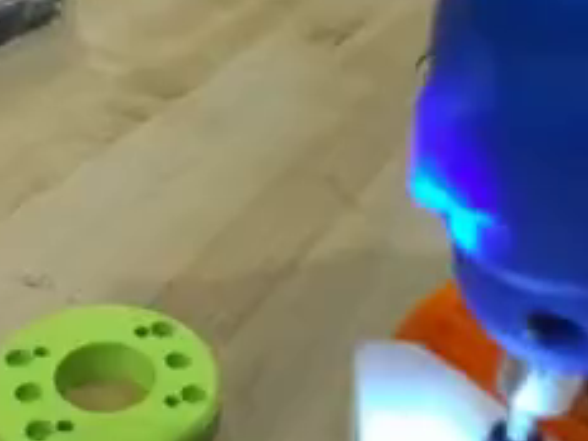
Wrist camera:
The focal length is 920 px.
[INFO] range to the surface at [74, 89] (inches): 22.0
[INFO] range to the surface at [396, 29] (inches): 27.2
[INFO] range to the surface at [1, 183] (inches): 18.5
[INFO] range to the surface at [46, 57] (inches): 23.2
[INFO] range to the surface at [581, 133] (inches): 4.1
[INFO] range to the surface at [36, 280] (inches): 16.3
